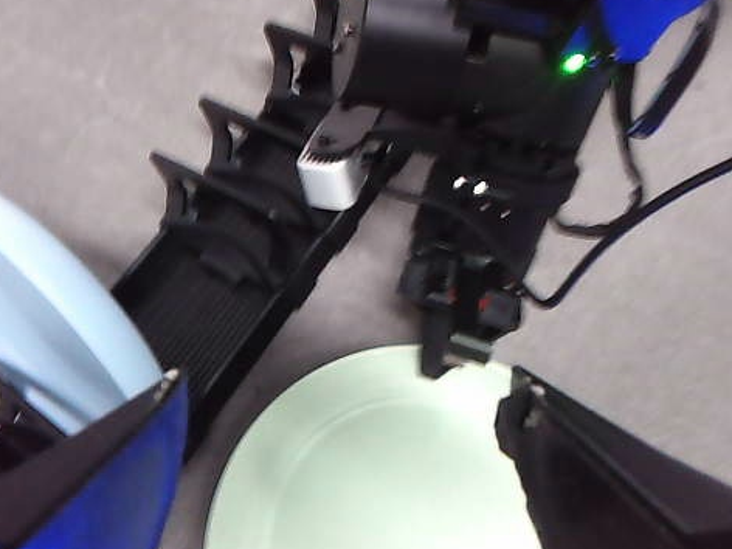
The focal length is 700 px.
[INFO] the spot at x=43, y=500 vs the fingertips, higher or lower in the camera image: lower
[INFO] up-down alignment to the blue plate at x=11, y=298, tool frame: down: 9.9cm
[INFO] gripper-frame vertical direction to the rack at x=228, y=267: down
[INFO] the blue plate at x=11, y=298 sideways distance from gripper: left: 19.7cm
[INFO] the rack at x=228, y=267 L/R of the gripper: left
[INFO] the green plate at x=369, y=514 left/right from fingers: right: 1.2cm
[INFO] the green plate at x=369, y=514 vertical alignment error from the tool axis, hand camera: down: 19.8cm
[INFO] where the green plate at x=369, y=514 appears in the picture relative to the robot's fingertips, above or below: below
